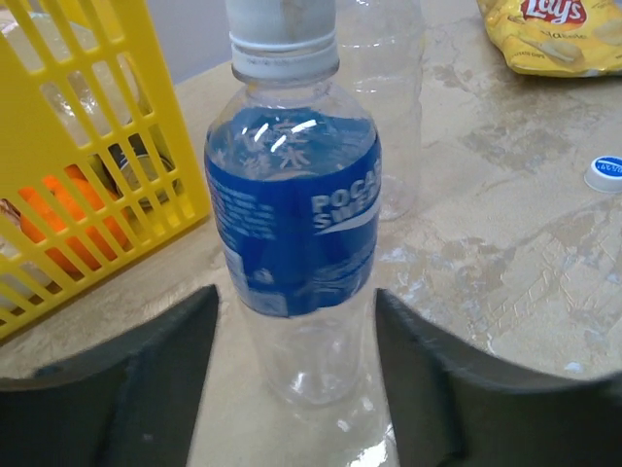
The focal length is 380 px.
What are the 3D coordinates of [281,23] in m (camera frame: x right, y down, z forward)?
(-0.010, -0.060, 0.105)

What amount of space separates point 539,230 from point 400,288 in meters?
0.119

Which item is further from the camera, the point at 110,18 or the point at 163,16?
the point at 163,16

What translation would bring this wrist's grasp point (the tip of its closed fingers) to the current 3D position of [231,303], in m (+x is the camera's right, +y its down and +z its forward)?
(-0.057, 0.026, 0.141)

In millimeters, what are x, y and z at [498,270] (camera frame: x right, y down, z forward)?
(129, 25, 270)

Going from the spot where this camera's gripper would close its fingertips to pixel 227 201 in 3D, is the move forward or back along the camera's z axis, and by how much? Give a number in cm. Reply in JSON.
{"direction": "back", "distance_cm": 2.3}

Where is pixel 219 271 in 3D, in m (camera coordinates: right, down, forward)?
(-0.081, 0.029, 0.311)

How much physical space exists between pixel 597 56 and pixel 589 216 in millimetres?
236

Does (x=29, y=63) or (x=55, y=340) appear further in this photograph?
(x=55, y=340)

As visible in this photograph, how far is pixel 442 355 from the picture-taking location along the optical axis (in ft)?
0.276

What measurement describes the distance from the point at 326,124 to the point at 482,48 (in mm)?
479

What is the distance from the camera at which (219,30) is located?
57.8cm

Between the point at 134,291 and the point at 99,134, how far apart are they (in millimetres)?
130

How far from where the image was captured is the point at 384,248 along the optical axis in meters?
0.300

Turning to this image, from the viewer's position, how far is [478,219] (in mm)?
304

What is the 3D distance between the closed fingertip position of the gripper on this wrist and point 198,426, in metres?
0.140

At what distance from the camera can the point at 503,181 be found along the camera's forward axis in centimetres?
32.7

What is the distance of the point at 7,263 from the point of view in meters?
0.254

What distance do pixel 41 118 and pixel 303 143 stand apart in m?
0.189

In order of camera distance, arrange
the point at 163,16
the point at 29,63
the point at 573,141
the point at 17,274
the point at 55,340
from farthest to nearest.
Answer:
the point at 163,16
the point at 573,141
the point at 55,340
the point at 17,274
the point at 29,63

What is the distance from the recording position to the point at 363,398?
227 millimetres

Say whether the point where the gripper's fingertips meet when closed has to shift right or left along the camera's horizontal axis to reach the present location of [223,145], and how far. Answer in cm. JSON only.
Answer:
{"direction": "left", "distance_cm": 2.3}

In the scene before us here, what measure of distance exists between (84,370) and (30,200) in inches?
9.15

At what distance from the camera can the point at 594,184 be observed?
30.4 centimetres

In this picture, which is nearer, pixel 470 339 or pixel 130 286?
pixel 470 339

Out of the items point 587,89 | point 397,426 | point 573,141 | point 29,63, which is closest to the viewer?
point 397,426

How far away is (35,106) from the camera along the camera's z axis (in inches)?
8.35
